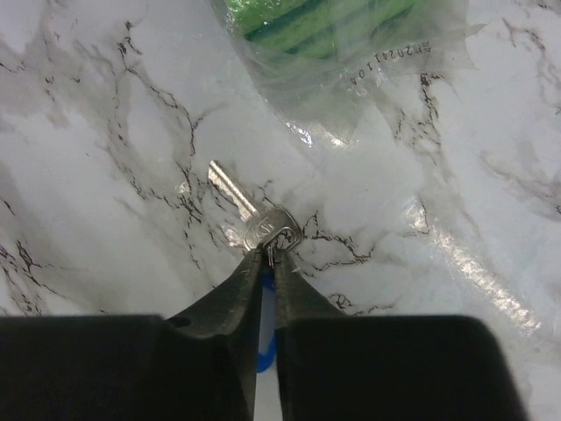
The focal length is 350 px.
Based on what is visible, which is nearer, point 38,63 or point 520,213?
point 520,213

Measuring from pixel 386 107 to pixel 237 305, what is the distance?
0.102 metres

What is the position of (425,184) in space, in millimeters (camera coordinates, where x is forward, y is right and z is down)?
(143, 59, -12)

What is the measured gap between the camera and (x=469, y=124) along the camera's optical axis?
5.43 inches

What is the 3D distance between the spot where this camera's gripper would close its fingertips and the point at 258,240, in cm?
1.0

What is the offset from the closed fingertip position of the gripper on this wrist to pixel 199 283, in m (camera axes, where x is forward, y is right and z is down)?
(0.012, -0.033, 0.014)

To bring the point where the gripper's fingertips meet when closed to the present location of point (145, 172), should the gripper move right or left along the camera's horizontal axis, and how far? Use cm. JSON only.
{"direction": "left", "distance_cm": 5.7}

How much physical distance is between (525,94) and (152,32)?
6.22 inches

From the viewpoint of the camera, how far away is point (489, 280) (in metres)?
0.144

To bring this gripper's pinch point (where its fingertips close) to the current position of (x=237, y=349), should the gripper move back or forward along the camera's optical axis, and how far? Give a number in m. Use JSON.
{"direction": "back", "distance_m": 0.081}

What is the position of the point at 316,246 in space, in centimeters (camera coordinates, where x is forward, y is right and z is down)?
(15.2, 1.5, 1.5)

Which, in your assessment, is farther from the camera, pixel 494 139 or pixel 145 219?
pixel 145 219

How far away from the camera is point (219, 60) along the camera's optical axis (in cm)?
14.8

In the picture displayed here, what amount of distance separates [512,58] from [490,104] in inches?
0.75

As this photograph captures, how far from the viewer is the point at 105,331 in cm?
3.4

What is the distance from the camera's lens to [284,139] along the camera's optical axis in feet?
0.486

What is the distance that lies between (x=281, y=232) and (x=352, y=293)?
41 mm

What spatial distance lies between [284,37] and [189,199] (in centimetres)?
8.3

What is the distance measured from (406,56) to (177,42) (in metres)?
0.098

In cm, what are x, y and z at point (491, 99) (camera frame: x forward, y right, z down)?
(13.6, 8.3, -4.5)

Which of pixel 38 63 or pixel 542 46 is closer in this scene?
pixel 542 46

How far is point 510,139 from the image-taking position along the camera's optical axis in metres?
0.137

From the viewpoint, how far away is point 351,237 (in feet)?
0.489

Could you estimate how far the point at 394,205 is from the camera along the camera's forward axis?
5.72 inches

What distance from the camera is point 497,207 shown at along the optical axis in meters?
0.140
